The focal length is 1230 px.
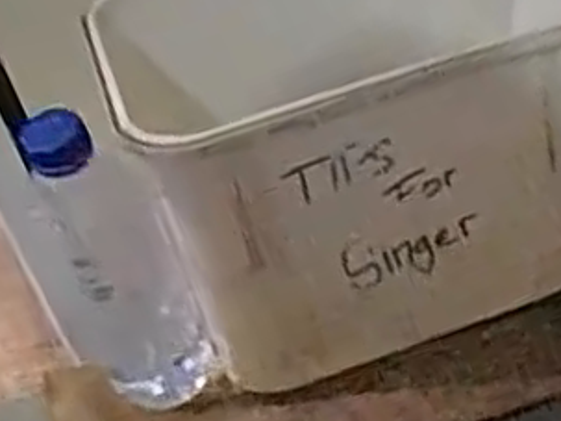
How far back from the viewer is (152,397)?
767 mm

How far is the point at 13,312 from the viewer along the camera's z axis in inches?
79.76

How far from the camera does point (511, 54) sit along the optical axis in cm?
64.3

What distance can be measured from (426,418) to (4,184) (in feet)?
1.031

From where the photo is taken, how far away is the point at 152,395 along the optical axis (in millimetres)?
767

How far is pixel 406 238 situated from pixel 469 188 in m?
0.049

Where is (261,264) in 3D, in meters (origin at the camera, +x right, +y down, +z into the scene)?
(-0.010, 0.032, 0.729)

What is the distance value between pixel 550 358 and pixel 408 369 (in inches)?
3.57

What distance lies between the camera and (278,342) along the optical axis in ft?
2.505

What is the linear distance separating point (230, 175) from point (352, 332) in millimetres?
140

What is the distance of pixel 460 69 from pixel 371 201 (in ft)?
0.300

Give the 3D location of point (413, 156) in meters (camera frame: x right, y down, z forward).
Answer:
(0.072, -0.029, 0.664)

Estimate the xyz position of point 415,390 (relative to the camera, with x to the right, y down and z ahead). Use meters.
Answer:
(0.082, 0.109, 0.740)

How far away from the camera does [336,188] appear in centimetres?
68.0

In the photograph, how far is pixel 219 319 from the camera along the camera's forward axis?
75.8cm

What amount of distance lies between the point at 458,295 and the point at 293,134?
0.166 metres

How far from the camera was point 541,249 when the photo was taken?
2.397 feet

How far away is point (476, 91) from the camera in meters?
0.649
